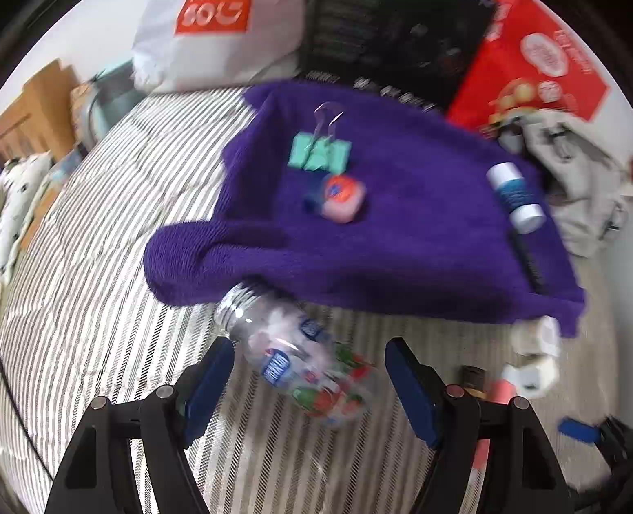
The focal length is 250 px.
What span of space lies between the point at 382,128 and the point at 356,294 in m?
0.195

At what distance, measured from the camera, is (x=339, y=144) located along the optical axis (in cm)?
18.0

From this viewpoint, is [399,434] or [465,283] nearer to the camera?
[399,434]

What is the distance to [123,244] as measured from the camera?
14.6 cm

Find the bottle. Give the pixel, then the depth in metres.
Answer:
(297,359), 0.097 metres

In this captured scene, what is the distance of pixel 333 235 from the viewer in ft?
0.542

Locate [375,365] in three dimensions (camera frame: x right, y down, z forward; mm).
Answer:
(35, 63, 133)

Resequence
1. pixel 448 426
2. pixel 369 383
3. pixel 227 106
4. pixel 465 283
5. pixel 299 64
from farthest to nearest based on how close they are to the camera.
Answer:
pixel 299 64 > pixel 227 106 > pixel 465 283 > pixel 369 383 > pixel 448 426

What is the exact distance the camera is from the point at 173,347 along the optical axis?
0.121 m

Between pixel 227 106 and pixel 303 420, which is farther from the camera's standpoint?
pixel 227 106

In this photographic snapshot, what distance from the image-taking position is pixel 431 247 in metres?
0.174

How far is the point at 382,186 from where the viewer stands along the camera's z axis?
0.639 feet

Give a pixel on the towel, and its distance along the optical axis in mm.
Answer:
(395, 245), 169 mm

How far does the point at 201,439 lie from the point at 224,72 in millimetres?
353

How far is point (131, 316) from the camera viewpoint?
0.407ft

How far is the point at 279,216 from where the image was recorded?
16.5cm

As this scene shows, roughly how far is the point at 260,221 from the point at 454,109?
0.324 meters

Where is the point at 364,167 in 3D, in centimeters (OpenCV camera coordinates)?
(4.1, -7.7, 20.3)

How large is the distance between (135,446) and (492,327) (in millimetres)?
262
